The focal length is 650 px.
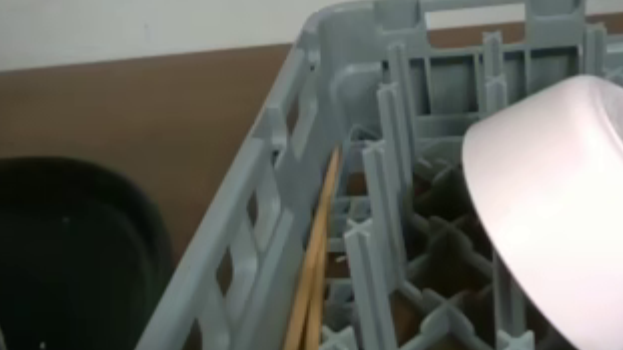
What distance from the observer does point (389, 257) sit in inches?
12.53

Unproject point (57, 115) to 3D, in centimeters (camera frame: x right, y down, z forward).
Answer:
(-24.0, -5.7, 61.1)

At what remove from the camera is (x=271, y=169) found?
307 millimetres

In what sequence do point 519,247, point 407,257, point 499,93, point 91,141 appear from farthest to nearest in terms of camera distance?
point 91,141, point 499,93, point 407,257, point 519,247

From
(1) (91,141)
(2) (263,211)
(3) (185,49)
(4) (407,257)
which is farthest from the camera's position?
(3) (185,49)

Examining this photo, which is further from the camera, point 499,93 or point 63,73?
point 63,73

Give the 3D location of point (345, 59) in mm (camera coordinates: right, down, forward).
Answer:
(23, -78, 431)

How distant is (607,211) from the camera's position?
0.209m

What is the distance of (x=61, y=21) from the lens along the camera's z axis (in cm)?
68.9

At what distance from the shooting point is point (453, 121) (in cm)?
43.7

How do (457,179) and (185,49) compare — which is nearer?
(457,179)

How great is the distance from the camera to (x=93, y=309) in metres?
0.375

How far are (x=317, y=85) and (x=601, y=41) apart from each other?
173 mm

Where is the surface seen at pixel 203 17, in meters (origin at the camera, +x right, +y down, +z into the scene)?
(-0.111, -0.162, 0.655)

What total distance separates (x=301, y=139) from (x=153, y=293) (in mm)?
119

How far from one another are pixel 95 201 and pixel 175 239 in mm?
83

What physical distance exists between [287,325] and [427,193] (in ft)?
0.381

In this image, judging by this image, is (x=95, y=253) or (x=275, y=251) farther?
(x=95, y=253)

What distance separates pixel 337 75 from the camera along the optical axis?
42.9 cm

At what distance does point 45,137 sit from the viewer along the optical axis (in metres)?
0.574

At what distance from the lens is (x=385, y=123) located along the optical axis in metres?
0.340

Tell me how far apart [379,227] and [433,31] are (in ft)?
0.631

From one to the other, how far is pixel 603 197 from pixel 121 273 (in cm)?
28.4
